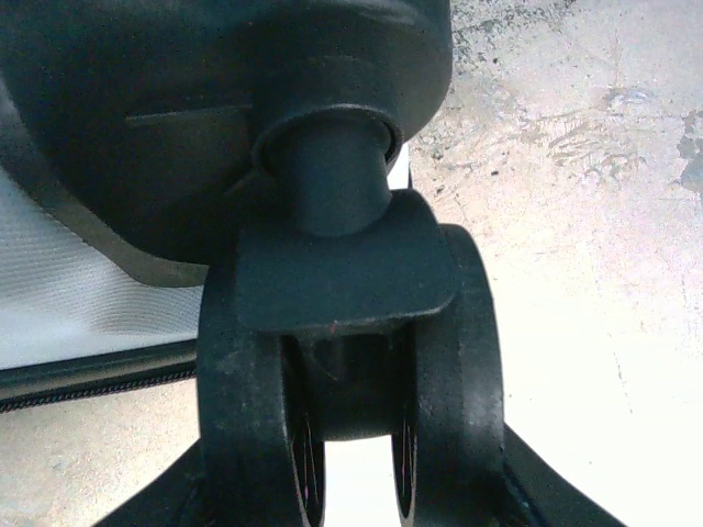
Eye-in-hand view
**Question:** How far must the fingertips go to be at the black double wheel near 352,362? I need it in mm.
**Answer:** 30 mm.

